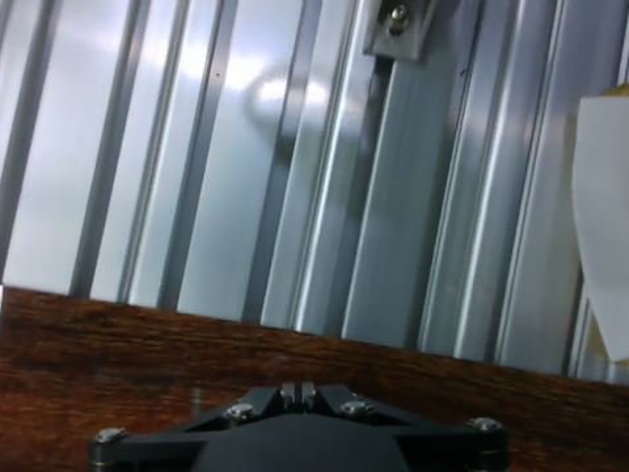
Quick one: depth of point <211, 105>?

~0.284m

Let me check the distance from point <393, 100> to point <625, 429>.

~0.200m

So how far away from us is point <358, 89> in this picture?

~0.292m

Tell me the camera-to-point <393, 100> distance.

~0.293m

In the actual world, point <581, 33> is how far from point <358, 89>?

~0.118m

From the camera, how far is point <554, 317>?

~0.299m

